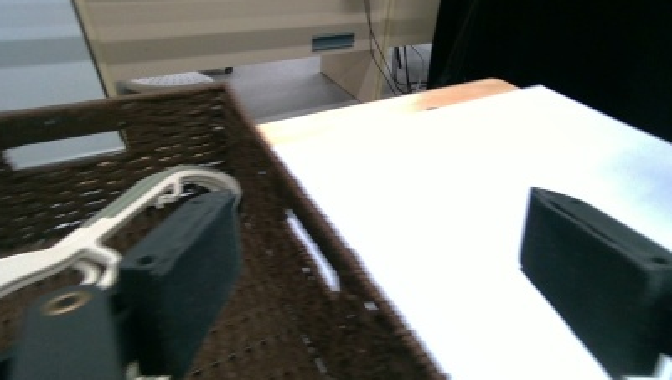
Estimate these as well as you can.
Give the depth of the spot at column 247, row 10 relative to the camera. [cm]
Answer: 135.0
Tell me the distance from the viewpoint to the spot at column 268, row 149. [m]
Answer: 0.245
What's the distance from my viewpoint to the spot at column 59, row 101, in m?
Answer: 1.184
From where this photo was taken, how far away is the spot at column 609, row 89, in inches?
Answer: 39.1
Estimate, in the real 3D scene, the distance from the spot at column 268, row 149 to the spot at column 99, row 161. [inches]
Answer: 6.8
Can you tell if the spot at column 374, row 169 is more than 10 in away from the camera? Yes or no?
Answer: yes
